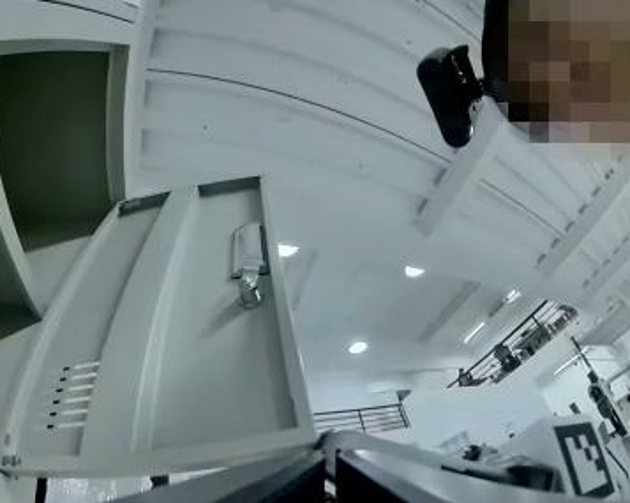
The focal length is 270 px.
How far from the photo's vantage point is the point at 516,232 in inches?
84.58

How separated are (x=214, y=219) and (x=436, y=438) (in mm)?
6486

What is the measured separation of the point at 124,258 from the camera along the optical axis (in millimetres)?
293

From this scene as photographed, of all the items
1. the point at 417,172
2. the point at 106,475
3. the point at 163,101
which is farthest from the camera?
the point at 417,172

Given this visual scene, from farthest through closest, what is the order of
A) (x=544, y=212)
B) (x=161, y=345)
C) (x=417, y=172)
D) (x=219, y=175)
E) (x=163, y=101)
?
(x=544, y=212) > (x=417, y=172) > (x=219, y=175) > (x=163, y=101) > (x=161, y=345)

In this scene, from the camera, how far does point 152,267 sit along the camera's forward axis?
25.4 centimetres

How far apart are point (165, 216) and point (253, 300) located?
0.213m

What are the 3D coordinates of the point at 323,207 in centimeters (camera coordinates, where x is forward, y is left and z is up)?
(168.4, -5.3, 27.4)

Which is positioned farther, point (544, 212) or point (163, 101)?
point (544, 212)

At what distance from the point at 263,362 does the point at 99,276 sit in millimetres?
241

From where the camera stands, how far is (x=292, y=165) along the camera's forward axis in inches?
59.93

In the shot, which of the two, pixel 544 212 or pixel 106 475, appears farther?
pixel 544 212

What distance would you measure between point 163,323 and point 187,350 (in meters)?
0.038

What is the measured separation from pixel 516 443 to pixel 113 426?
0.836ft

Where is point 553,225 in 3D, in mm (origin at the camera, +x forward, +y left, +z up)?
(2186, -2367, 415)

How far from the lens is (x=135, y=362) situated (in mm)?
162

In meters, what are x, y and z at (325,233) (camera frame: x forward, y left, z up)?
(1.582, -0.061, 0.104)

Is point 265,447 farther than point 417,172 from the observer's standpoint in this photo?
No

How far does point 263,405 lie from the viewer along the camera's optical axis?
5.78 inches

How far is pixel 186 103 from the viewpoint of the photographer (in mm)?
1227

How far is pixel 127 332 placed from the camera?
185mm

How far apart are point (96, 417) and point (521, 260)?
3.169m

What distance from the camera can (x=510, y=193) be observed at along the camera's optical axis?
6.177 feet
